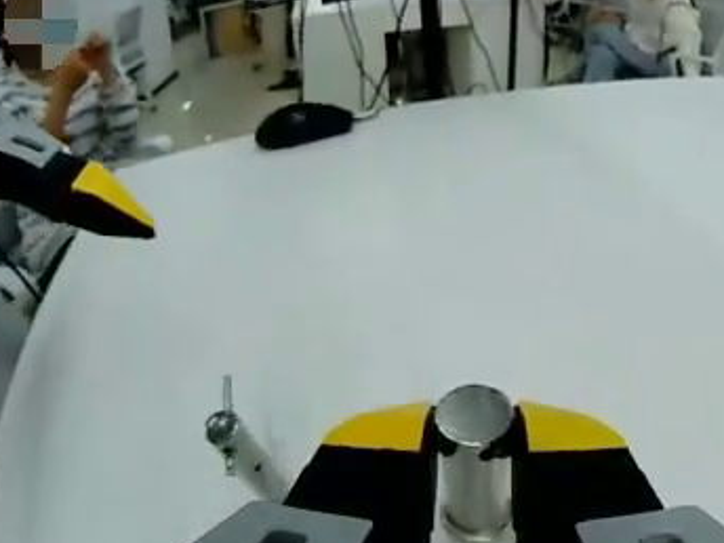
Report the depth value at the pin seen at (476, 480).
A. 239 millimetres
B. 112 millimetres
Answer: B
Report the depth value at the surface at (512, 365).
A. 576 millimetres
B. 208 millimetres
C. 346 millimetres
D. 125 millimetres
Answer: B
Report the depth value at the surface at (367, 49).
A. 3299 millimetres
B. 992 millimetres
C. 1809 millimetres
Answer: C
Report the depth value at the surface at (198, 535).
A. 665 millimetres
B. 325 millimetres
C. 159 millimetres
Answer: C
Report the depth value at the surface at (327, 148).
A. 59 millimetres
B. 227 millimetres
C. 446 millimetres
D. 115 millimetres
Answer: C
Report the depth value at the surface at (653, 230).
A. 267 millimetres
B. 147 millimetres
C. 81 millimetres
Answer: A
